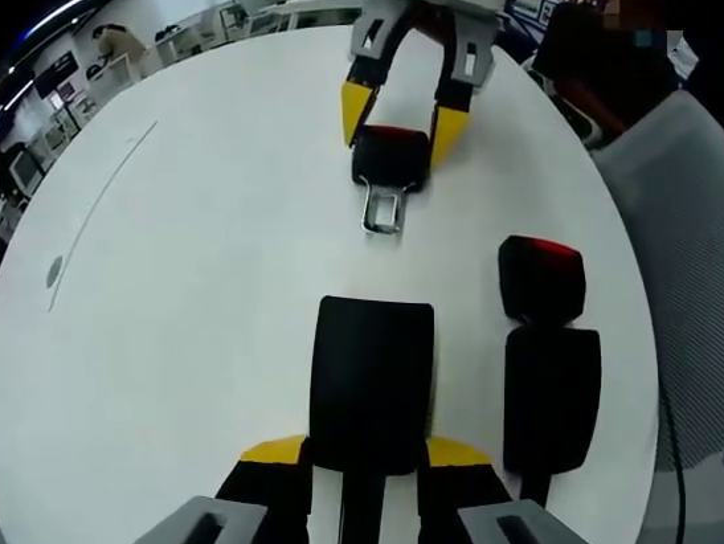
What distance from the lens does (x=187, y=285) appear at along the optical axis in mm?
154

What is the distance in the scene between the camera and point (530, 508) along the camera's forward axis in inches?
1.60

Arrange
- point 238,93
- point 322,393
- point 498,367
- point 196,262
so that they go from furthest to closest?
point 238,93, point 196,262, point 498,367, point 322,393

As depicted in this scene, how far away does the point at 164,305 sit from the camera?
148 millimetres

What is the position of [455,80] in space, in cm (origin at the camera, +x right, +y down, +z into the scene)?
(6.4, -13.5, 15.4)

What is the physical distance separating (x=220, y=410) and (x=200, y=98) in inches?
14.89

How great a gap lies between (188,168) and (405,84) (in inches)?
9.57

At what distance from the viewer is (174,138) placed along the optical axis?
0.777ft

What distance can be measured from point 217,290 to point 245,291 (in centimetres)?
1.9

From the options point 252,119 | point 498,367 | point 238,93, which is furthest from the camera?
point 238,93

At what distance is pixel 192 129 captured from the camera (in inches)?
9.47

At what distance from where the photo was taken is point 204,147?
219 mm

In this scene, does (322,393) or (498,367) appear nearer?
(322,393)

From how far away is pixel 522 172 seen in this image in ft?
0.66

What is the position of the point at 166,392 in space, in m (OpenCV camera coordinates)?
(-0.116, 0.067, 0.124)

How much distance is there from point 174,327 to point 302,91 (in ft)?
0.87

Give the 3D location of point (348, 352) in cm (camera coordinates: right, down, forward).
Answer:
(-0.5, 3.1, 10.6)

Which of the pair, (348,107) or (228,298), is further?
(348,107)

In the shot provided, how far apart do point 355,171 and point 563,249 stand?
14.0 centimetres

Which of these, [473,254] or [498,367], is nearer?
[498,367]

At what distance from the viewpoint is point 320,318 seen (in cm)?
11.3

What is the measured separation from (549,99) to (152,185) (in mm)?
515

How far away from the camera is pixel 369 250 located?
0.16m
